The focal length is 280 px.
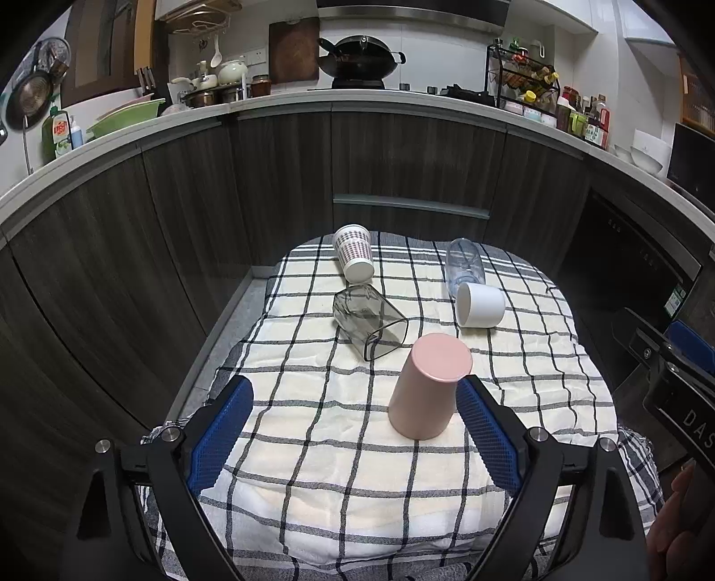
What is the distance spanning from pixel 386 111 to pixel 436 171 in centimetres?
27.6

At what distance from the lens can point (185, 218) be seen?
690 mm

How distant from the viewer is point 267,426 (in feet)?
0.927

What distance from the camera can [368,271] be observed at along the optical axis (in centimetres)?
46.9

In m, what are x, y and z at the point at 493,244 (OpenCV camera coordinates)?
(0.569, -0.240, 1.005)

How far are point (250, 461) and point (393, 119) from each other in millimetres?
949

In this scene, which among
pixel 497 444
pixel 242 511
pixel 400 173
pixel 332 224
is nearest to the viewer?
pixel 497 444

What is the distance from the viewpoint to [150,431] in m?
0.557

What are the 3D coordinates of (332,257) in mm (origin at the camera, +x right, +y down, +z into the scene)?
(-43, -93, 548)

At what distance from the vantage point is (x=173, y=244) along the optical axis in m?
0.655

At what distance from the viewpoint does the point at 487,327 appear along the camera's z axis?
0.391 m

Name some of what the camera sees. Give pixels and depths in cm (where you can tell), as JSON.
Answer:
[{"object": "smoky square glass tumbler", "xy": [368, 324]}, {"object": "clear plastic bottle", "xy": [464, 264]}, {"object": "cloth stand dark wood cabinets", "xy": [402, 165], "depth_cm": 85.6}, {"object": "white cup", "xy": [480, 305], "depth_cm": 36.7}, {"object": "wok", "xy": [358, 63]}, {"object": "checked cloth", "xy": [313, 446], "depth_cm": 26.9}]

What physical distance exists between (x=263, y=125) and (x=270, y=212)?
1.179 ft

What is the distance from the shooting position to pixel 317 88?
1110 millimetres

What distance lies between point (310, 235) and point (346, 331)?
79.6cm

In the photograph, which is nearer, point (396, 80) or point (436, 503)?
point (436, 503)

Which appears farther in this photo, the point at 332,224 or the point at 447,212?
the point at 332,224

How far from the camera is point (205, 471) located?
0.200 feet
